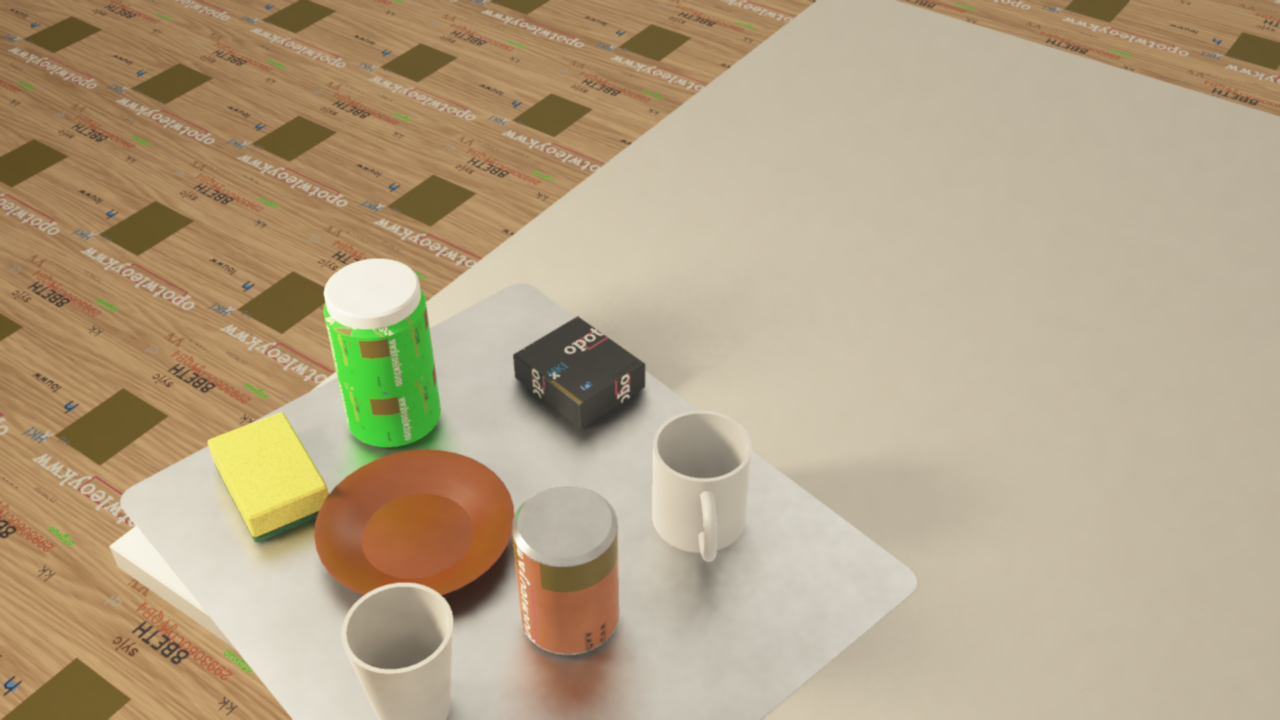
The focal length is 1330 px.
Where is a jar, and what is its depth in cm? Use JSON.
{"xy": [382, 352], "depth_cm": 105.5}
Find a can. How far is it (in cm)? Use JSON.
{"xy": [567, 569], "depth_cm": 90.6}
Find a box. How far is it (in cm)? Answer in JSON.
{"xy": [579, 371], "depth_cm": 116.0}
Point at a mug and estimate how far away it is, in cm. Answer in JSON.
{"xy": [696, 500], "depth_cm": 100.7}
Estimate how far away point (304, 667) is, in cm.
96.8
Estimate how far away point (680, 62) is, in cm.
311.1
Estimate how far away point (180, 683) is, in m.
1.844
